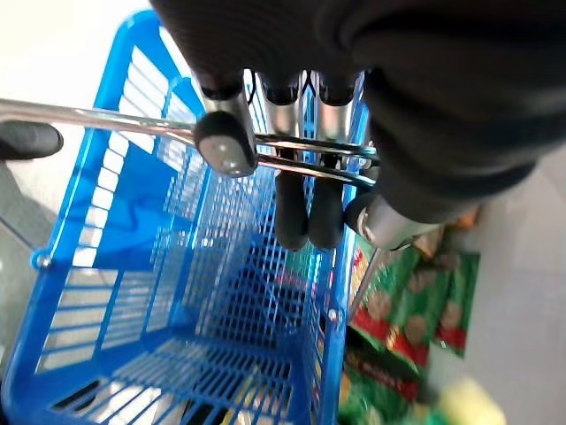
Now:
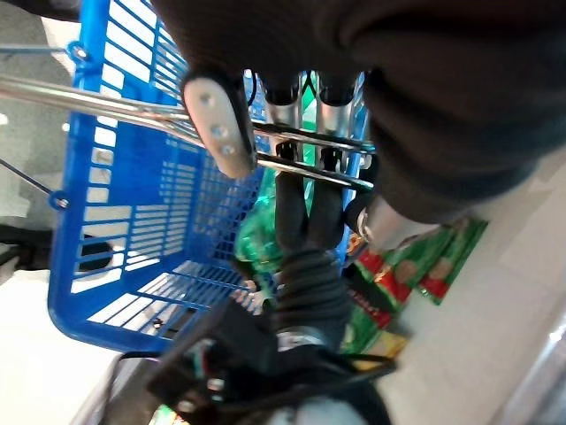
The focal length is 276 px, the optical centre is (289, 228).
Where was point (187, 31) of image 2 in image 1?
on the gripper
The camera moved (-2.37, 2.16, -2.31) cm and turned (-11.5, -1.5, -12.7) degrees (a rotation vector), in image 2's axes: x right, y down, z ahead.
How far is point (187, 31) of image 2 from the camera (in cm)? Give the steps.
Match in image 1: it moves with the camera, so can't triangulate
Depth: about 6.4 cm
